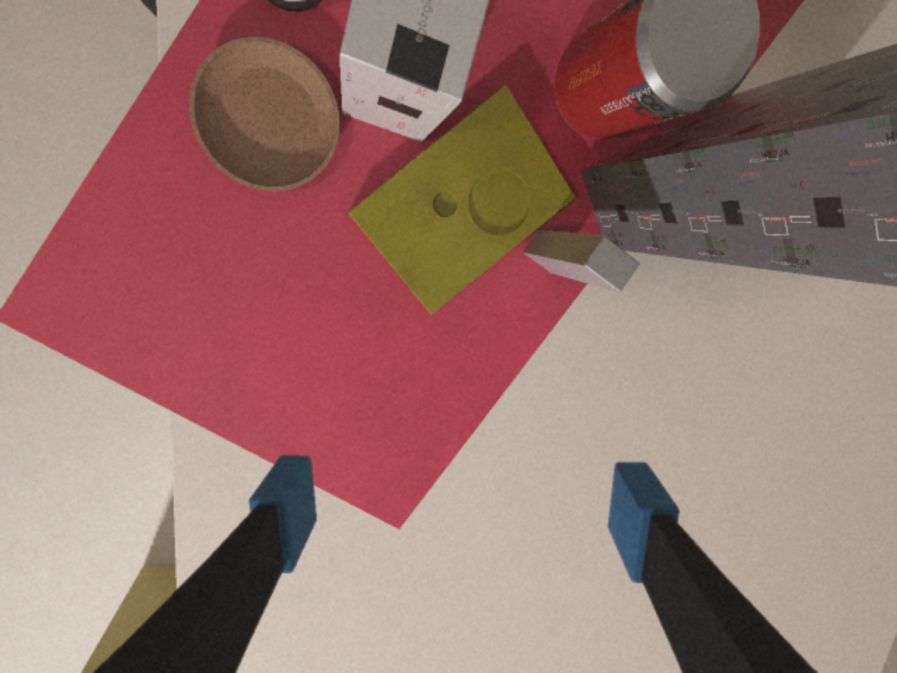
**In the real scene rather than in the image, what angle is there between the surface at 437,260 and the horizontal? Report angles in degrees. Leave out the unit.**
0

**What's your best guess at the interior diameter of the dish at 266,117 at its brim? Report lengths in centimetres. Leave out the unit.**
8.4

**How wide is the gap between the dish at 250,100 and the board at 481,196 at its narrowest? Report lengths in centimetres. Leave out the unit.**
3.0

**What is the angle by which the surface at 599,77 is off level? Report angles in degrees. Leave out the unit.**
90

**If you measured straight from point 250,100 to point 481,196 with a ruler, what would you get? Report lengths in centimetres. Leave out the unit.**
16.5

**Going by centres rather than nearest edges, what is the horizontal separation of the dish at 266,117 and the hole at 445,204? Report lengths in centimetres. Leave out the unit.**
12.6

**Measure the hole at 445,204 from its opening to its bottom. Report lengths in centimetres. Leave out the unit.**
0.5

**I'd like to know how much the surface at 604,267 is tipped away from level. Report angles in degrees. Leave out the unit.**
1

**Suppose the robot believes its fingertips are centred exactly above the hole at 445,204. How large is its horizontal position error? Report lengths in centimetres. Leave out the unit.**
8.1

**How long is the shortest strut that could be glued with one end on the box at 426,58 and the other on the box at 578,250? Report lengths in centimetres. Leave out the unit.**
10.9

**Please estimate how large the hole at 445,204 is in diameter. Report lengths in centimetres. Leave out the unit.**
1.8

